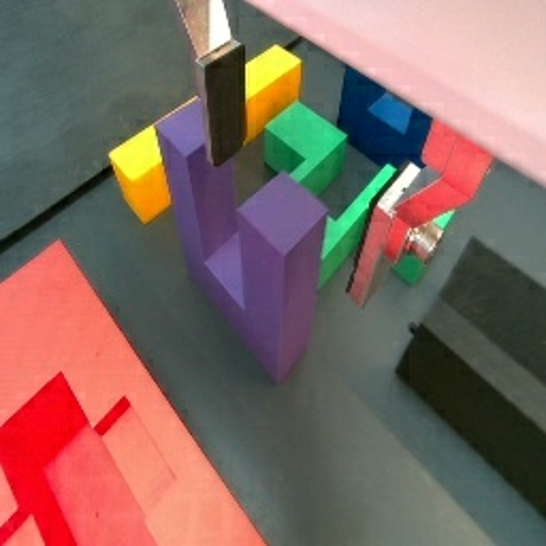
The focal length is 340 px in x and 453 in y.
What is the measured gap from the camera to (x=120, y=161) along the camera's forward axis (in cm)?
26.6

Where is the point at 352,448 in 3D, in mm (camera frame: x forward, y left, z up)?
(201, -52, -79)

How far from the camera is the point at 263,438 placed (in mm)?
204

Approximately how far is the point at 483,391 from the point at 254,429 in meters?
0.128

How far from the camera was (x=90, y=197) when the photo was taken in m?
0.301

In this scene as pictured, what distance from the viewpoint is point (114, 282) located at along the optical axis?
0.843ft

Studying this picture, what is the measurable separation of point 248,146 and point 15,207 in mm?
205

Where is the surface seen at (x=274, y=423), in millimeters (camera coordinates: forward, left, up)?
(208, -5, -69)

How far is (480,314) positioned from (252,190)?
194 millimetres

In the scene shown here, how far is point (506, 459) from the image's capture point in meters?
0.184

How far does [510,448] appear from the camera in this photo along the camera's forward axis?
0.587ft

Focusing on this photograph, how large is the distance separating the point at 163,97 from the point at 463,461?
34.3 cm

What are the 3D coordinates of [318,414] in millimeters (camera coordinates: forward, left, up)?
(211, -33, -66)

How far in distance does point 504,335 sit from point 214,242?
20.0 centimetres

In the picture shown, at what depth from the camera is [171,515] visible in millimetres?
136

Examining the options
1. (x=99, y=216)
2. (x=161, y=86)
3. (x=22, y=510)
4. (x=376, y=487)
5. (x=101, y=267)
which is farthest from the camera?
(x=161, y=86)

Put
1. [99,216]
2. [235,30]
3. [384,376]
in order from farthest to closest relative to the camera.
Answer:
1. [235,30]
2. [99,216]
3. [384,376]

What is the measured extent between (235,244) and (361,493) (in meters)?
0.139

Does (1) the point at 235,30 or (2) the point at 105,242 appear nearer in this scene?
(2) the point at 105,242

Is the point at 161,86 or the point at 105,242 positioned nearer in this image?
the point at 105,242

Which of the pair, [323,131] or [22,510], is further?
[323,131]

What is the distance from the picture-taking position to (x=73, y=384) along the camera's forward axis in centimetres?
16.2

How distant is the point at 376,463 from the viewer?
197mm
